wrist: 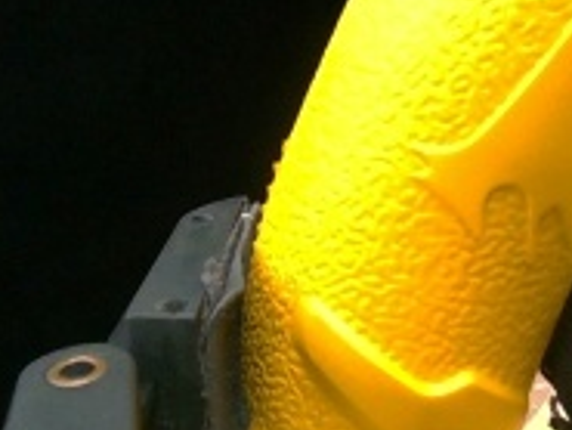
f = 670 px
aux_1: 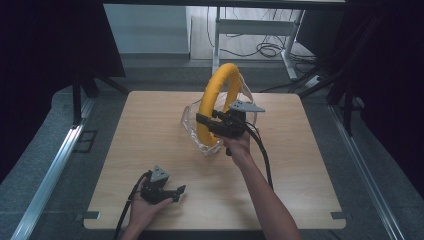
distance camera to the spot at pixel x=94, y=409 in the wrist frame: 66 mm.
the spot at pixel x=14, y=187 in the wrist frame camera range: 1133 mm.
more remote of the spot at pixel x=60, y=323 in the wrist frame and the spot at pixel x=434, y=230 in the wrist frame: The spot at pixel x=60, y=323 in the wrist frame.
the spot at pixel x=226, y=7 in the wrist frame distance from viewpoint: 1215 mm.
